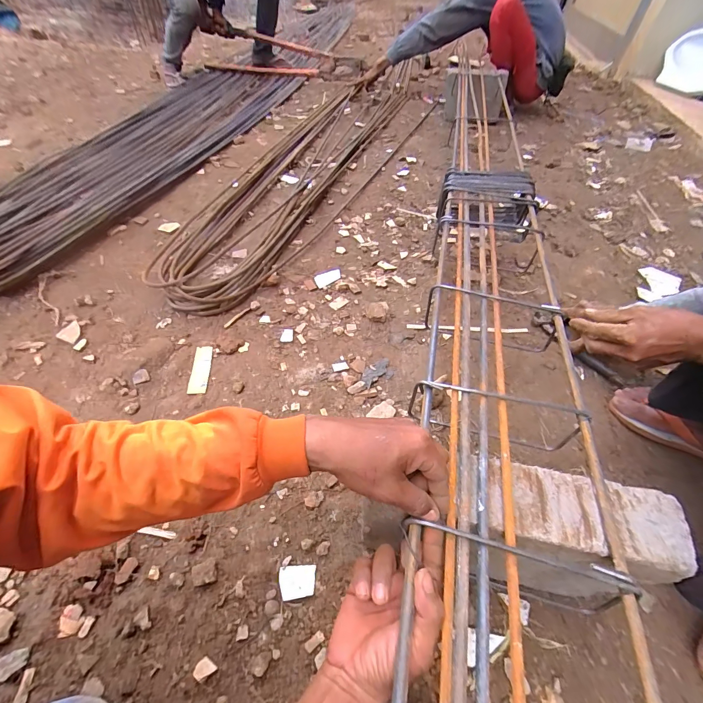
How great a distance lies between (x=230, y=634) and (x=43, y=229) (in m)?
1.000

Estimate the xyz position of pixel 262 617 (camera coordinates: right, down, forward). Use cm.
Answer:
(-11.2, 33.4, 43.5)

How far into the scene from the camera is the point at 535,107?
1.808 metres

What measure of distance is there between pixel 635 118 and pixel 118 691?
2689 millimetres

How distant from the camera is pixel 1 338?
72.0 cm

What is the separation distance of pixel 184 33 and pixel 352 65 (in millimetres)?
840

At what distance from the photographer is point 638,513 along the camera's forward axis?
0.333m

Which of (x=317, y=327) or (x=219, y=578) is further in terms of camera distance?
(x=317, y=327)

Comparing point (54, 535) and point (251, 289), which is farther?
point (251, 289)

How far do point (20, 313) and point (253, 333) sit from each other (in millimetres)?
508

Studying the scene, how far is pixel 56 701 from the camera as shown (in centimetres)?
38.0

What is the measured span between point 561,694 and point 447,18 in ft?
7.134

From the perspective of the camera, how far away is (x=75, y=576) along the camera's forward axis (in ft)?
1.474

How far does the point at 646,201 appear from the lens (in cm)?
116.1

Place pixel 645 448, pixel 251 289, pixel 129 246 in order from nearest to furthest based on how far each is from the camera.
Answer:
1. pixel 645 448
2. pixel 251 289
3. pixel 129 246

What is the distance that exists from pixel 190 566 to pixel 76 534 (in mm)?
243

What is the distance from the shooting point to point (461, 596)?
0.286 metres

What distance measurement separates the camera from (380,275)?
0.902 metres

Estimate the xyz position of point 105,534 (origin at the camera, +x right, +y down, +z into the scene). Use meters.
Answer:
(-0.207, 0.154, 0.291)

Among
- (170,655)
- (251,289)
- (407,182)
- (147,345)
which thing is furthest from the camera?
(407,182)

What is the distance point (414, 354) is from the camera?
2.358 feet

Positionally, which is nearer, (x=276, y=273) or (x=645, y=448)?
(x=645, y=448)

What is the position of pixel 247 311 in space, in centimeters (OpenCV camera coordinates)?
(-23.4, -9.1, 78.3)
